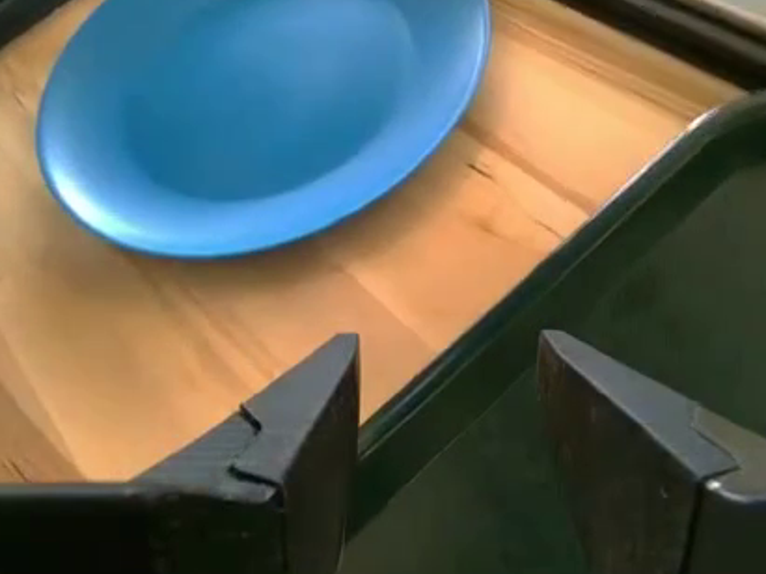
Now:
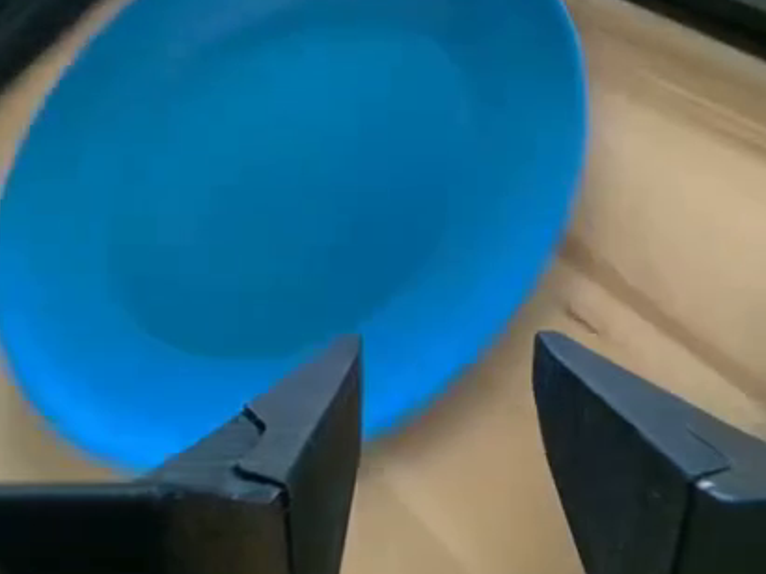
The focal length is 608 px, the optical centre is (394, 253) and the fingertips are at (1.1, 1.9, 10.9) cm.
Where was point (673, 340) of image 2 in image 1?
[540, 183]
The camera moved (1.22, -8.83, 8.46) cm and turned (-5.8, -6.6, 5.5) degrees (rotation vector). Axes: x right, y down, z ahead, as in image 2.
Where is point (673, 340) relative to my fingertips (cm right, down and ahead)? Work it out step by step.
In image 1: (540, 183)
Lens distortion: small
Corrected for the turn = (540, 183) rotated by (5.8, 6.6, -5.5) degrees = (609, 98)
Disparity in y = 98 - 340 = -242 px
Pixels from centre = 98 - 253 = -155 px
Depth = (focal length * move down - pixels from centre * move ahead) / disparity = (608 * (-8.83) - (-155) * 8.46) / (-242) = (-5368.64 - (-1311.3)) / (-242) = -4057.34 / (-242) = 16.8 cm
Right of the camera = (x - centre x) * depth / focal length = (673 - 394) * 16.8 / 608 = 7.7 cm
Down from the camera = (y - centre y) * depth / focal length = (340 - 253) * 16.8 / 608 = 2.4 cm
From the fingertips = (right, down, depth) - fingertips = (7.7, 2.4, 16.8) - (1.1, 1.9, 10.9) = (6.6, 0.5, 5.9) cm
Between the fingers? no
